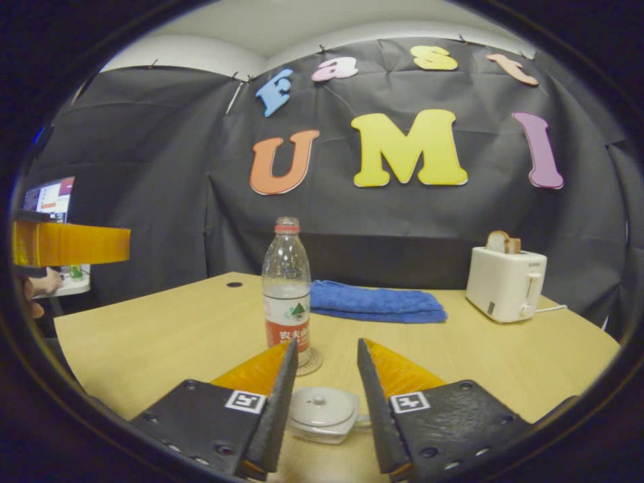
What distance separates the spot at pixel (398, 155) from the spot at pixel (208, 204) in m? A rough figure will do. Format: JSON

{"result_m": 0.80}

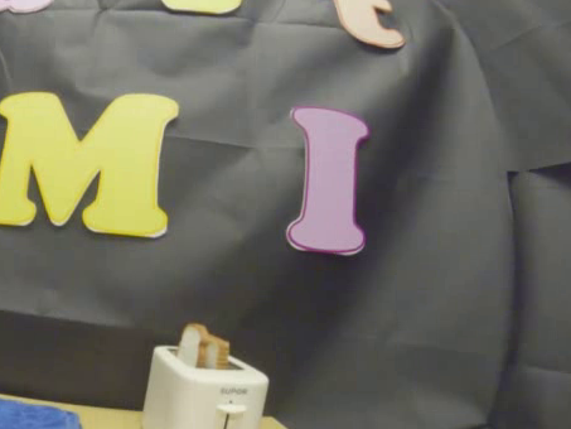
What distance separates the spot at pixel (115, 8) from the spot at pixel (448, 343) in m? A rough figure will do. Format: JSON

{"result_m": 1.01}

